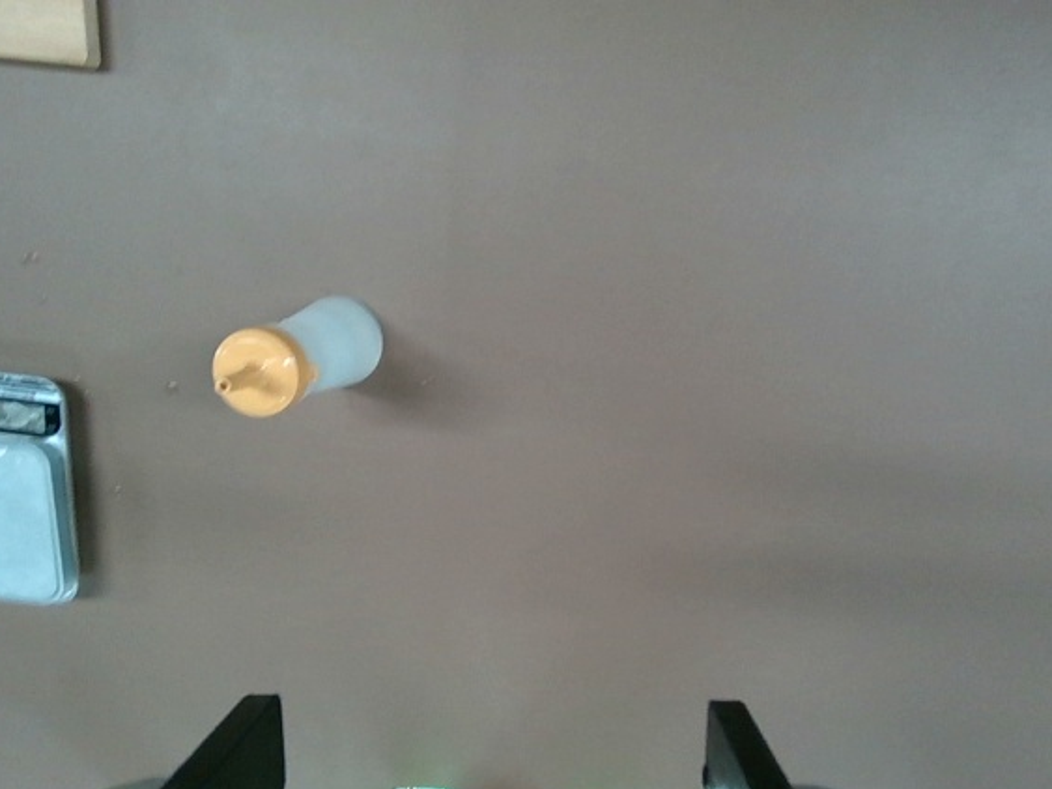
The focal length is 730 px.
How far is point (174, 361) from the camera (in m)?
0.60
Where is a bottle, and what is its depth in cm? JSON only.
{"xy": [326, 346], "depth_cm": 48.1}
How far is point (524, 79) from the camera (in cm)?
52.7
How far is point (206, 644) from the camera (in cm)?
67.1
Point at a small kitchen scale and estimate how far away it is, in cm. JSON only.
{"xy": [10, 503], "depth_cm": 60.0}
